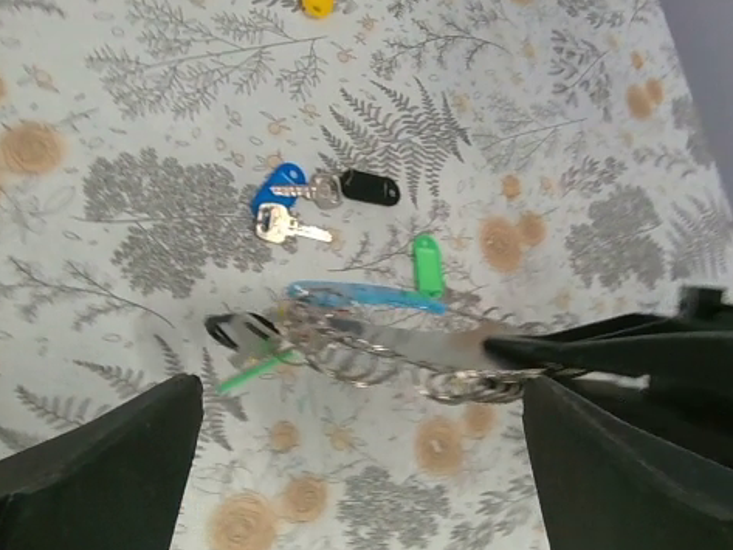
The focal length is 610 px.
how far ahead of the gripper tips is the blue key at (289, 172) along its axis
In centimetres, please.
24 cm in the pointing direction.

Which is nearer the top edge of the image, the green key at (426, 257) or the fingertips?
The green key at (426, 257) is closer to the top edge than the fingertips.

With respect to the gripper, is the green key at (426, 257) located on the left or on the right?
That's right.

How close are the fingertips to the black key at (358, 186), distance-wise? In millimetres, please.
Approximately 290 mm.

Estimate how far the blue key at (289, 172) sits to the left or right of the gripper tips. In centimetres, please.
Probably 5 cm left.

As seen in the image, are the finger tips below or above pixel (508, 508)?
The finger tips appear above pixel (508, 508) in the image.

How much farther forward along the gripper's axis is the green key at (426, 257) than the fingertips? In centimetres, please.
23 cm along the approach axis.

